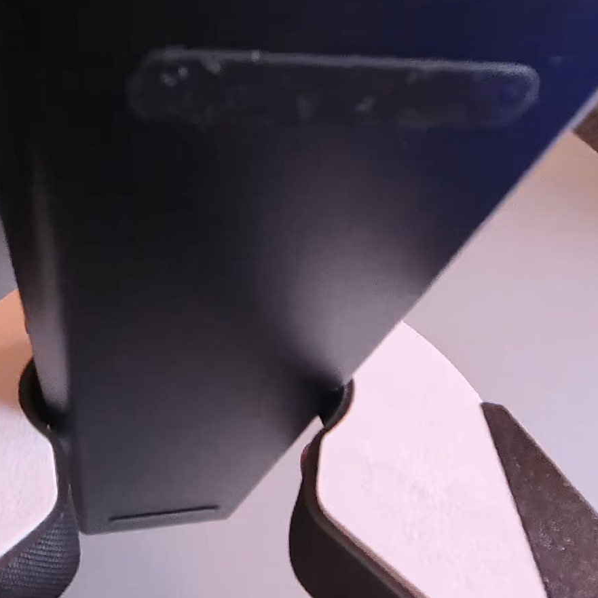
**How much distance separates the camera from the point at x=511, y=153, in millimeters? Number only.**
58

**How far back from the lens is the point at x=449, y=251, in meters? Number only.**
0.069

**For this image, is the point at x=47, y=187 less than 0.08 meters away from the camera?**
yes

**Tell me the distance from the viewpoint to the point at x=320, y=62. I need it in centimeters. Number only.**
4.5

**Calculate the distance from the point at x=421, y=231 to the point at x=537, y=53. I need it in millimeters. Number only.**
20

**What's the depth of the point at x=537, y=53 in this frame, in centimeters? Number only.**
5.0

